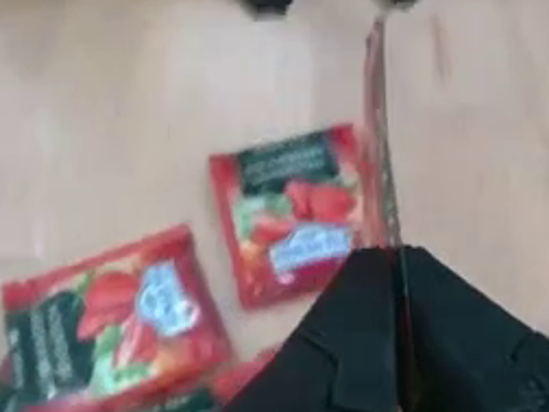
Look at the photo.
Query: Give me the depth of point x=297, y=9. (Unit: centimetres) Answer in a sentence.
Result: Its depth is about 36.7 centimetres.
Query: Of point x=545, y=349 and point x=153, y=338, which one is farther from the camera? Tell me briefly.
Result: Looks like point x=153, y=338.
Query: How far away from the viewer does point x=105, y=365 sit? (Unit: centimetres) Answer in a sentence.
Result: Its depth is about 25.8 centimetres.
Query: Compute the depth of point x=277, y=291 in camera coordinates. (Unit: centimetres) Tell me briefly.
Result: Roughly 26.7 centimetres.
